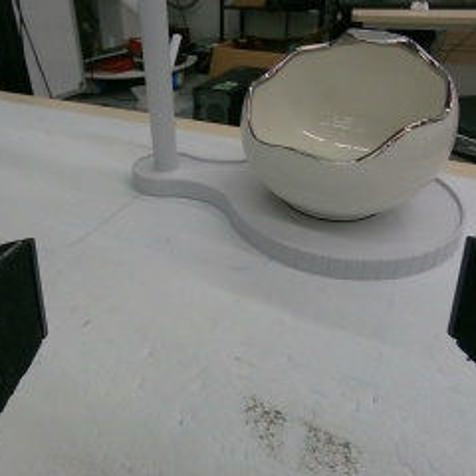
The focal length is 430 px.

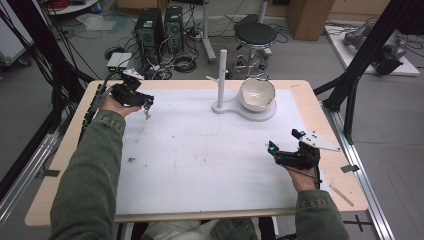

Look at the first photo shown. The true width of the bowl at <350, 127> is 121 mm.
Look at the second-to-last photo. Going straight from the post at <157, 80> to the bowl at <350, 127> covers 144 mm.
